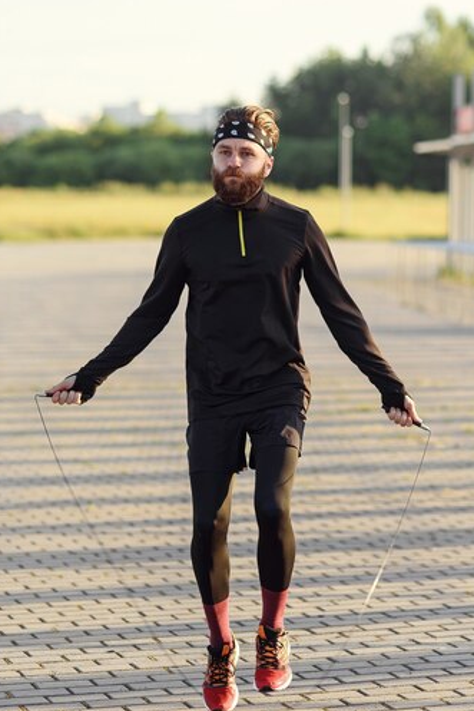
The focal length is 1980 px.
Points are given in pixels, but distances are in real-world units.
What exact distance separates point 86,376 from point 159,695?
0.99 m

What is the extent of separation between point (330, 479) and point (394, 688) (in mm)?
4997

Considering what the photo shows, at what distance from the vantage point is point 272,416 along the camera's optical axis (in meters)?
5.85

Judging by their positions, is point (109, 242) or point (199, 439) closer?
point (199, 439)

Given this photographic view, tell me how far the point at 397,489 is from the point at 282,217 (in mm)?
4942

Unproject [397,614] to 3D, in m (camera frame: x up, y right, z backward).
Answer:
(-0.95, 0.59, -7.23)

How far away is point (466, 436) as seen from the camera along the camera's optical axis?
1310cm

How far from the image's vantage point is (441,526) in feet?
30.5

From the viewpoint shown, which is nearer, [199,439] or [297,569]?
[199,439]

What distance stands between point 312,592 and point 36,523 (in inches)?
84.2

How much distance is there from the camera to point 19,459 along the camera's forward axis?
12.1 m

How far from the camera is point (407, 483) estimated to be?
10.8 metres

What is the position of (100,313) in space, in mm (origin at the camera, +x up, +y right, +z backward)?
(588, -1893, -27552)

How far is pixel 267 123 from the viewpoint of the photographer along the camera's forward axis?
19.2ft

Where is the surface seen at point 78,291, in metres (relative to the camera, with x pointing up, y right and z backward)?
(1.08, -2.70, -33.59)

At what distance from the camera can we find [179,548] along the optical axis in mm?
8710

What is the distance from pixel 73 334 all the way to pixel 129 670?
56.4ft

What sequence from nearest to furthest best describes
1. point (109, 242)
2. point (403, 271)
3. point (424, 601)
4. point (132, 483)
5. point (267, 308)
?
point (267, 308)
point (424, 601)
point (132, 483)
point (403, 271)
point (109, 242)

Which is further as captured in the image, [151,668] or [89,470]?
[89,470]

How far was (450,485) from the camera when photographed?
10.7 m

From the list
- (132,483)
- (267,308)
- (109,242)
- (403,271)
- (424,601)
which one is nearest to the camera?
(267,308)

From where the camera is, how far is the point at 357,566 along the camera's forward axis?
8201mm

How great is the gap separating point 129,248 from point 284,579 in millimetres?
51080
